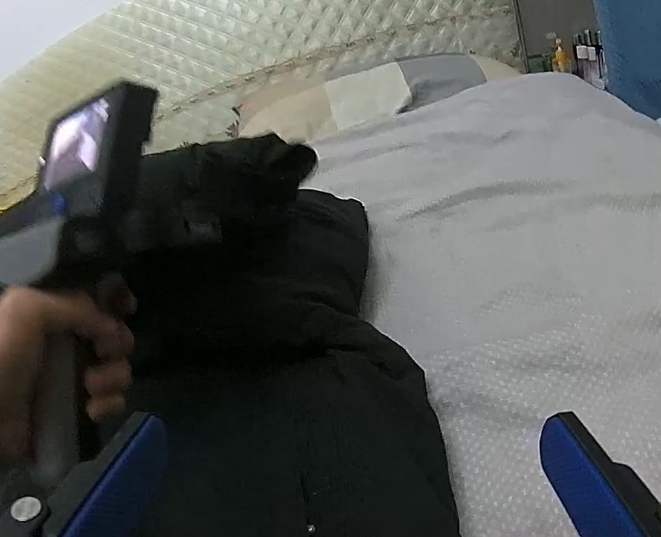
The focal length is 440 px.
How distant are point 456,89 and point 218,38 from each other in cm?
64.2

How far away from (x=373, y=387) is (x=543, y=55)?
1.188 metres

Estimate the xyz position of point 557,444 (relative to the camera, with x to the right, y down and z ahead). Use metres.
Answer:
(0.059, 0.046, 0.098)

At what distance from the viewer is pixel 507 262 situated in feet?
1.250

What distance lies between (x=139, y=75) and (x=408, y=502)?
1.231 metres

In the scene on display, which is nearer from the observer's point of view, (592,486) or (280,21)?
(592,486)

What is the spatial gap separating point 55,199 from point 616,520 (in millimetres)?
267

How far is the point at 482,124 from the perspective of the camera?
627 mm

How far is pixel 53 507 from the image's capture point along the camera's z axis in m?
0.067

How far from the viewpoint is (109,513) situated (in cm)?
7.6

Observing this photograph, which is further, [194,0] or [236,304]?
[194,0]

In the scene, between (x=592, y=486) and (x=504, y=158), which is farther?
(x=504, y=158)

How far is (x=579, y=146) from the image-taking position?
20.37 inches

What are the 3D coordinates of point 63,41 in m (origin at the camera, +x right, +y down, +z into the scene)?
(-0.783, -0.666, 0.995)

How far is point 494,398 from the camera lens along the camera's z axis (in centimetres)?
26.5

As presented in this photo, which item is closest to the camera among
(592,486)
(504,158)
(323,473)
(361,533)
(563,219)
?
(592,486)

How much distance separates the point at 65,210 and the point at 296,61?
0.996 metres

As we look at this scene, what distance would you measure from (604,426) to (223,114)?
3.732ft

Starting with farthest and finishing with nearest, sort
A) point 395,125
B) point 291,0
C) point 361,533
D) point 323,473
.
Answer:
point 291,0, point 395,125, point 323,473, point 361,533

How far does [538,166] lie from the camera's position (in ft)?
1.655

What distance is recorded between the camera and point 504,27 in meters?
1.002

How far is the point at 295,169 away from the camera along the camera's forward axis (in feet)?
1.130

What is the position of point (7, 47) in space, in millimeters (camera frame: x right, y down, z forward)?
(-1068, -735, 1034)
